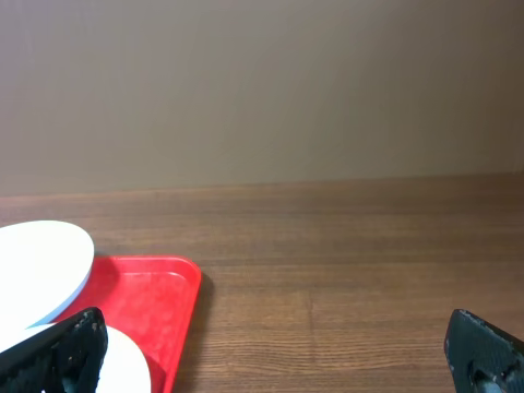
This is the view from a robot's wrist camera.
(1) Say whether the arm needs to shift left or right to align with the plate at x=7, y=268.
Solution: It's left for the plate at x=7, y=268.
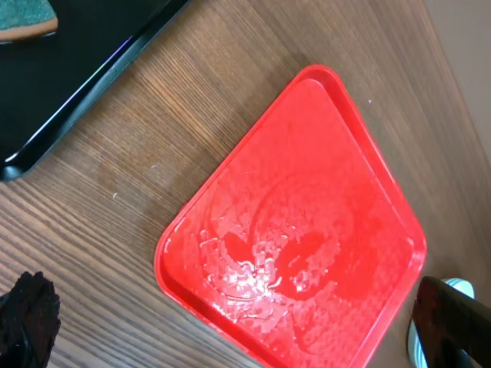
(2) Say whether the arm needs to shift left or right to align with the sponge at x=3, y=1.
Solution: It's left for the sponge at x=3, y=1.
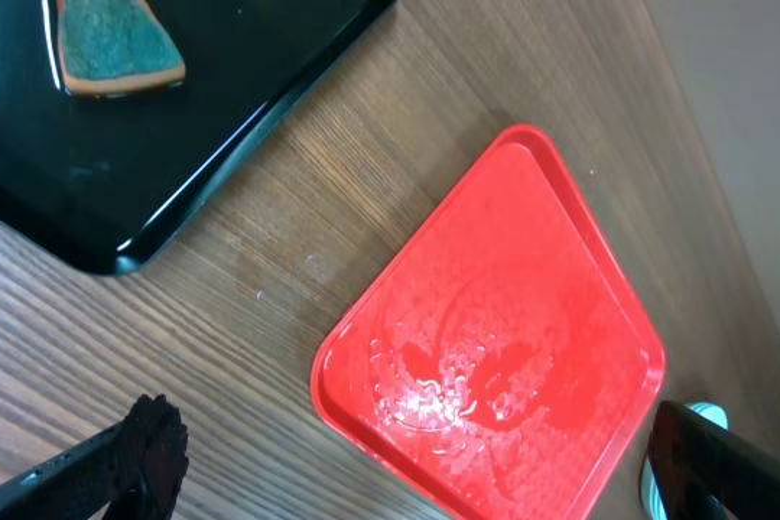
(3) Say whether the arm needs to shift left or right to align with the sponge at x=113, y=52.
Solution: It's left for the sponge at x=113, y=52.
